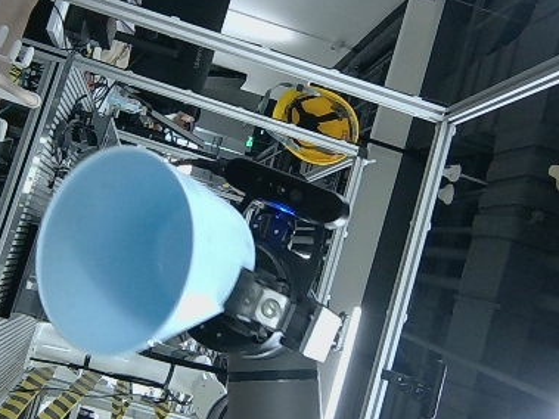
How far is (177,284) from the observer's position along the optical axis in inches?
13.20

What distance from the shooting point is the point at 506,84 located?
4.234 ft

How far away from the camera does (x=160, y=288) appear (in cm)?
33.4

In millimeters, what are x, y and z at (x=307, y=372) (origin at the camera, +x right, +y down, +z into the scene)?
(19, 113, 476)

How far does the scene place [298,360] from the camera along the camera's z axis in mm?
462

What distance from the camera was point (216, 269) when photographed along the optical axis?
31.4 cm

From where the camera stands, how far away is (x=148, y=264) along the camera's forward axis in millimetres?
336

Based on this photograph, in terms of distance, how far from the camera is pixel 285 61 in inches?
57.28

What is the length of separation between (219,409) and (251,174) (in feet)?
0.742

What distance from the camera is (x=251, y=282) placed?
35.7 centimetres

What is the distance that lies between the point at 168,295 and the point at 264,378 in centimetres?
14.8

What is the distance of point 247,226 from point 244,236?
0.038ft

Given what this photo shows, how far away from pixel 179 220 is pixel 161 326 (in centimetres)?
6.0

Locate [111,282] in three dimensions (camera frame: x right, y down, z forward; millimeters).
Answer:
(-80, 35, 320)

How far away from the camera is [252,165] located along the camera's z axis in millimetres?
432

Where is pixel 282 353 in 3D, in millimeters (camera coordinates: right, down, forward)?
(2, 93, 446)
